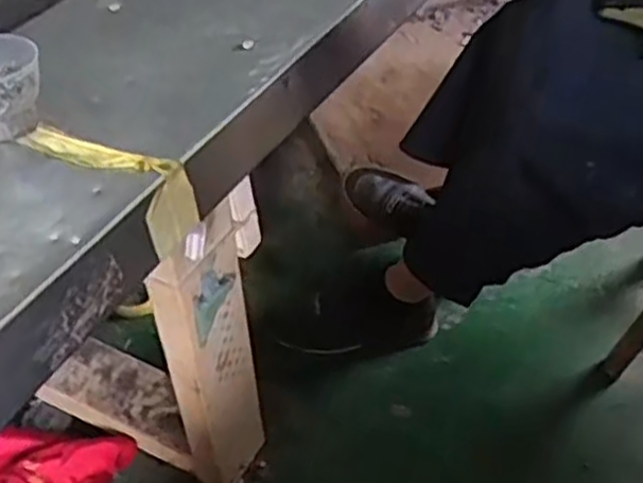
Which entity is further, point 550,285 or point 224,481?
point 550,285

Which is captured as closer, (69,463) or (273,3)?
(273,3)

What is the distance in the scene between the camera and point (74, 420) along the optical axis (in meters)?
1.157

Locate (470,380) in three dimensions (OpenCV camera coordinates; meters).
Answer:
(0.228, 0.212, 1.203)

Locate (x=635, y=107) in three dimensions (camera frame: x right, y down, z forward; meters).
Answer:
(0.344, -0.146, 0.861)

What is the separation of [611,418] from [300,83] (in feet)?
2.555

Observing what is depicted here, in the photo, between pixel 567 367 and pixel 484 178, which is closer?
pixel 484 178

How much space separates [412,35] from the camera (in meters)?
1.730

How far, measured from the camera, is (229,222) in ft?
2.718

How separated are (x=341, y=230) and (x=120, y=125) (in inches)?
35.94

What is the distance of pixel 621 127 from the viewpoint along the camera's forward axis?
2.807 ft

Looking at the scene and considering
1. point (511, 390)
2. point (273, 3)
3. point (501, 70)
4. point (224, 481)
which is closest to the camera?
point (273, 3)

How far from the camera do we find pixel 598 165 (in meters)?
0.855

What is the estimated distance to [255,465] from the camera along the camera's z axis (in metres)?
1.117

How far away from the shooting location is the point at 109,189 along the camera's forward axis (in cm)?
48.3

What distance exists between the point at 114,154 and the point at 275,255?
79.6cm

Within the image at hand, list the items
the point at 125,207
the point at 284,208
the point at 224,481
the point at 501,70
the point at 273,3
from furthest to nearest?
the point at 284,208, the point at 224,481, the point at 501,70, the point at 273,3, the point at 125,207

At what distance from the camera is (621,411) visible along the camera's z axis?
1.172 meters

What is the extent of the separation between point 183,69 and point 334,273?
0.718m

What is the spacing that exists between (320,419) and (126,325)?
0.385 m

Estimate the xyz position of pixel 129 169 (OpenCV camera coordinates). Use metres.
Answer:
(-0.118, -0.045, 0.492)

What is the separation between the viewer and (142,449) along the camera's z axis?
108.3cm

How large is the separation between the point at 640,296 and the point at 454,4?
2.654ft
